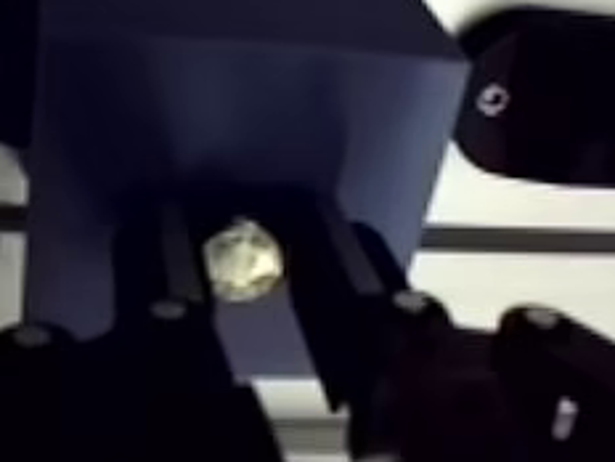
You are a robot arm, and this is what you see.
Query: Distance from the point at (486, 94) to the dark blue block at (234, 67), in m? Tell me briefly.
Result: 0.105 meters
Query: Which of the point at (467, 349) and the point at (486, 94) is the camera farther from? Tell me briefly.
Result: It would be the point at (486, 94).
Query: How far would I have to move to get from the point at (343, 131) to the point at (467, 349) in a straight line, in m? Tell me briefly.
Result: Roughly 0.056 meters.
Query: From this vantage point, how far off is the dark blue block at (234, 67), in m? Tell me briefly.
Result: About 0.167 meters.
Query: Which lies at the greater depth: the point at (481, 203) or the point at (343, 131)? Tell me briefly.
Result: Farther: the point at (481, 203)
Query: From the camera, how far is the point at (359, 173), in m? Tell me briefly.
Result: It's 0.183 meters away.
